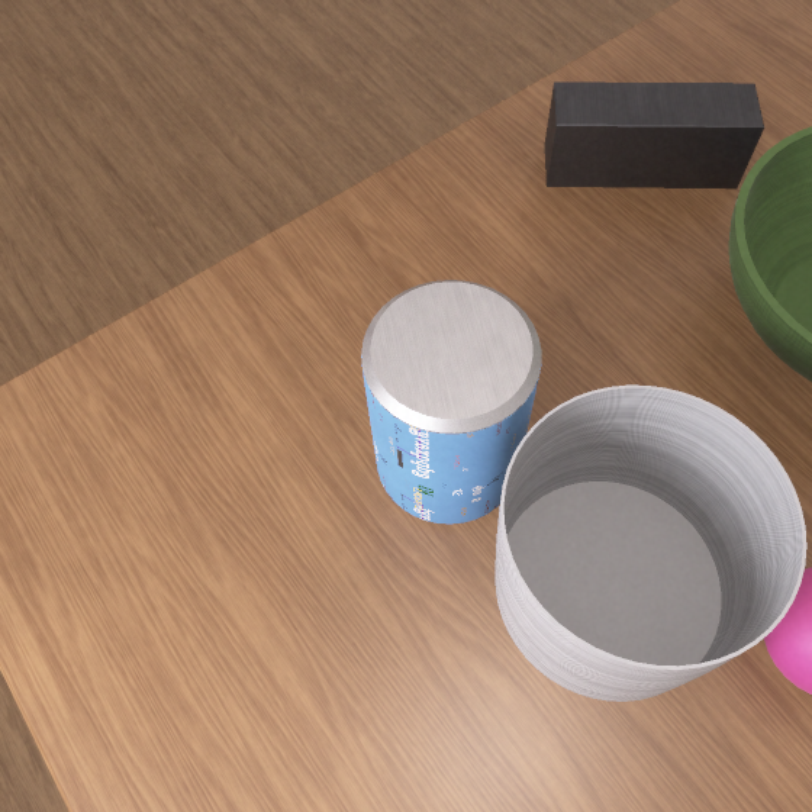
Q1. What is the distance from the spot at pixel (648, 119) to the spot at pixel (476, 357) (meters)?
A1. 0.23m.

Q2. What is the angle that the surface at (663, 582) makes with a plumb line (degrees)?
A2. 90°.

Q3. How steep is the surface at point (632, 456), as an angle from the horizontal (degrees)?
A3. 87°.

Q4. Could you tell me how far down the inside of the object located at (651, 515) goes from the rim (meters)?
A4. 0.09m.

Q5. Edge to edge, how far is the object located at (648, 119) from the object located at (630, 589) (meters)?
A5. 0.20m.

